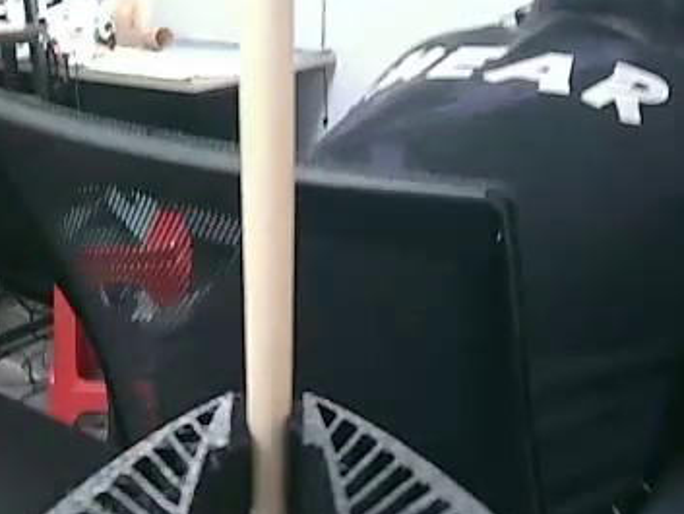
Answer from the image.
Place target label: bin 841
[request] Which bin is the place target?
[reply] Bin 841
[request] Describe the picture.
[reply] A gripper holds a pale upright rod in front of a black mesh chair back, with someone in a dark lettered top behind it and a table in the background.
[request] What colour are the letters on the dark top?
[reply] The letters are white.
[request] Depth to the point at 200,61, please. Answer in metres.
[reply] 2.209 m.
[request] Which is closest to the camera between the spot at pixel 646,247 and the spot at pixel 43,61?
[reply] The spot at pixel 646,247.
[request] How far back from the lens is the spot at pixel 442,74 (metres)?
[reply] 0.792 m.
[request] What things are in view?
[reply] A pale rod, gripper fingers, a black mesh chair back, a red plastic stool, a table, and a person in a dark top with white letters.
